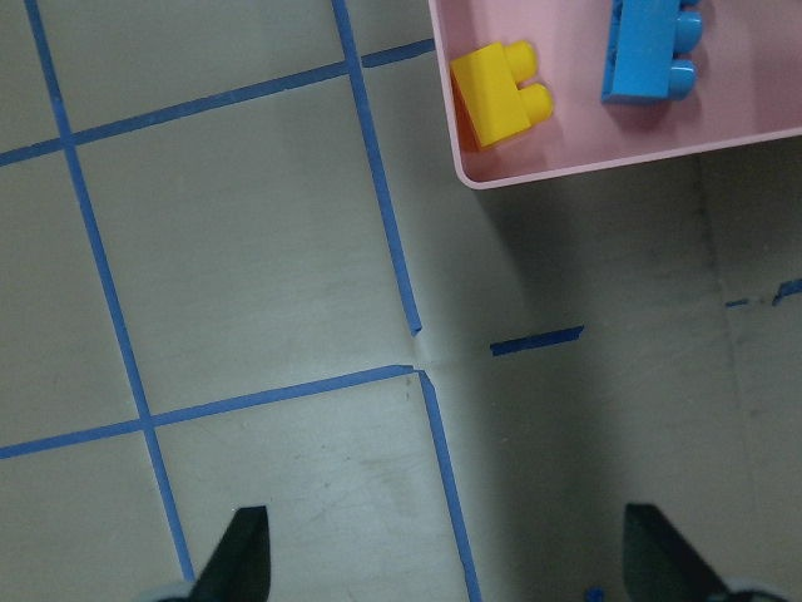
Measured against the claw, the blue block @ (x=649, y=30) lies right.
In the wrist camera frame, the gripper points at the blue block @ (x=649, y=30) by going up.
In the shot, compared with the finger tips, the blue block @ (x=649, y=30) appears higher.
